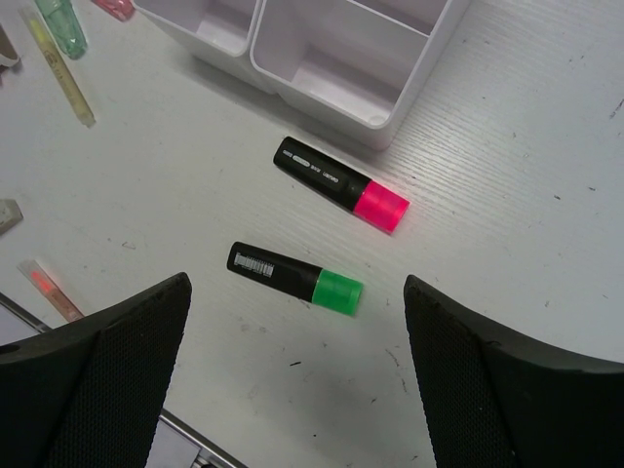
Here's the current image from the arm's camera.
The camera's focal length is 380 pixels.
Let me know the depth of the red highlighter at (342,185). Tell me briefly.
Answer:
27.4 centimetres, roughly.
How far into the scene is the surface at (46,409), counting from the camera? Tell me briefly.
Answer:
About 6.9 centimetres from the camera.
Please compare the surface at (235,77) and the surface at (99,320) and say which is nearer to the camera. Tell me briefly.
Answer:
The surface at (99,320), by the look of it.
